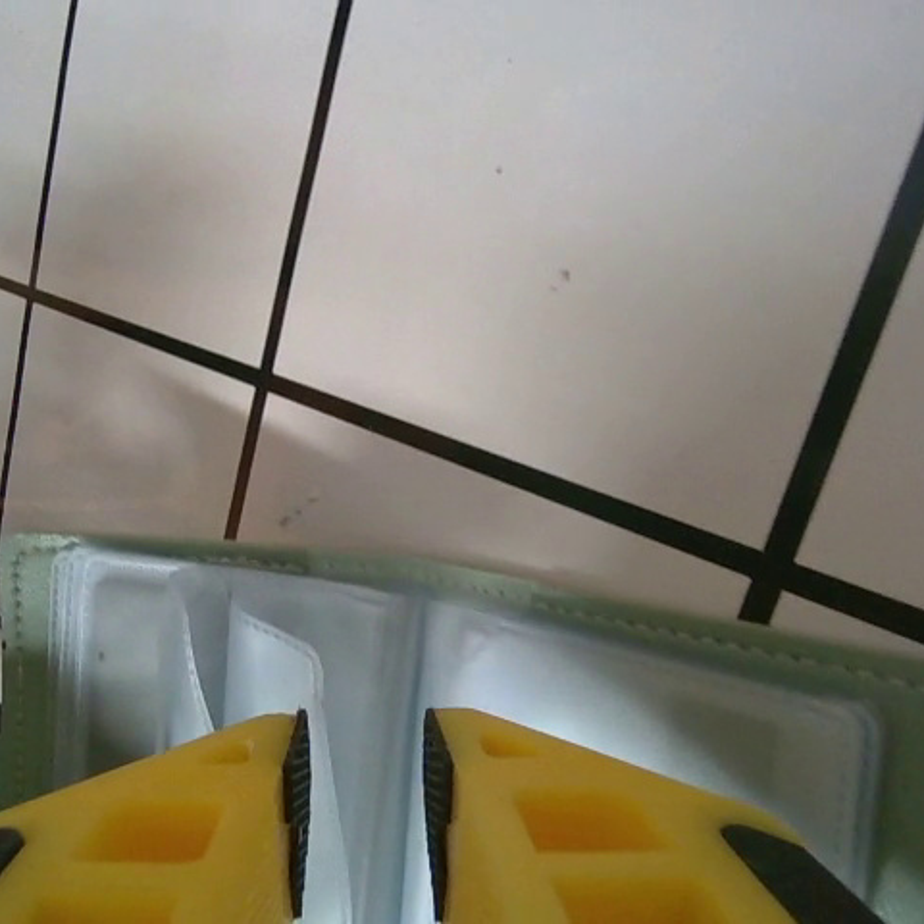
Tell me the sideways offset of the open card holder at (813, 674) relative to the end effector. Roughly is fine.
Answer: Best guess: 6 centimeters right.
